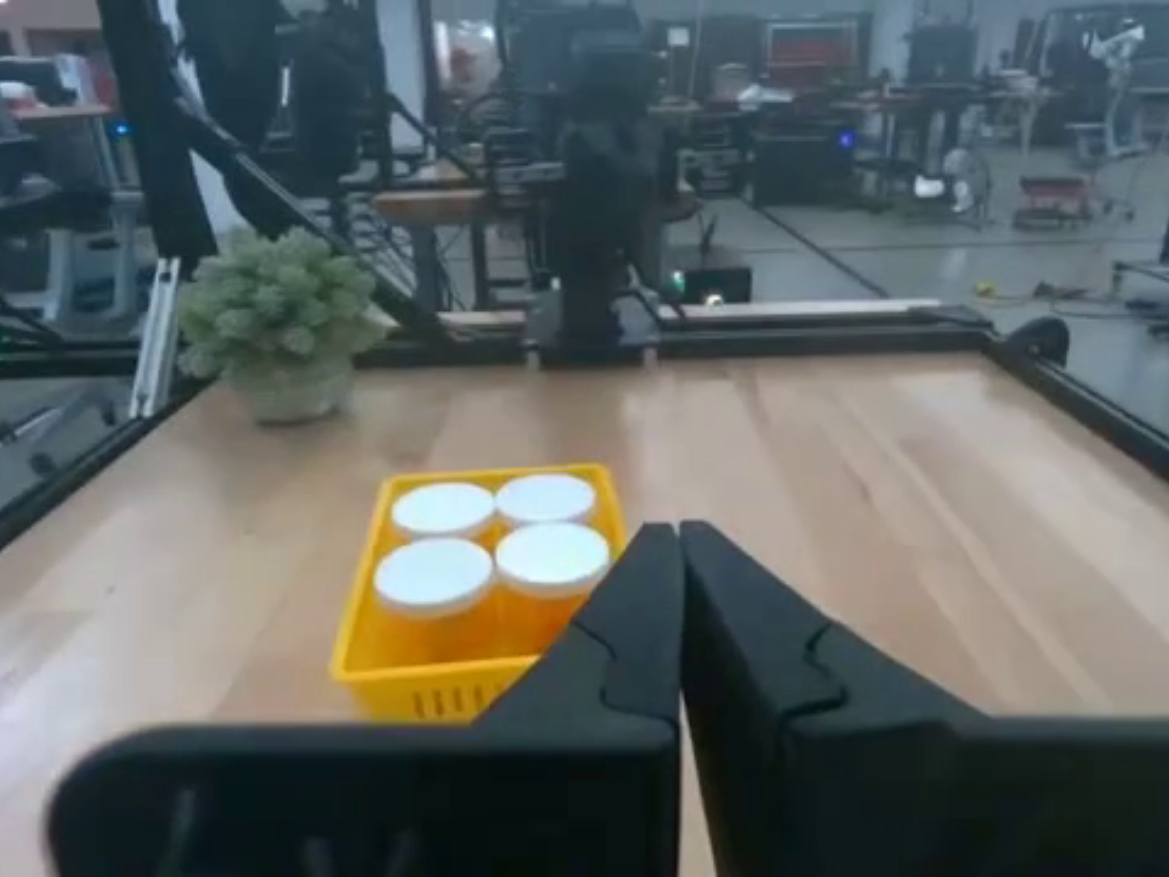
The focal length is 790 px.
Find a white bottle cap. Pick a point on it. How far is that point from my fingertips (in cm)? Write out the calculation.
Where the fingertips would meet: at (680, 569), depth ≈ 10.9 cm
White bottle cap: at (446, 510), depth ≈ 34.5 cm
Ahead = object depth - fingertip depth = 34.5 - 10.9 = 23.6 cm
Right of the fingertips ≈ -7.9 cm
Down from the fingertips ≈ 1.4 cm
Distance = √(ahead² + right² + down²) = √(23.6² + (-7.9)² + 1.4²) = 24.9 cm
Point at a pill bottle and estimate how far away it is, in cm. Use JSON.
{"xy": [554, 556], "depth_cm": 30.7}
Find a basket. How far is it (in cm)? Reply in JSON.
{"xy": [407, 693], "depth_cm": 26.7}
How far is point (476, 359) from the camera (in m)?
0.725
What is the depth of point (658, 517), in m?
0.466
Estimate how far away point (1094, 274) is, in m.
4.124
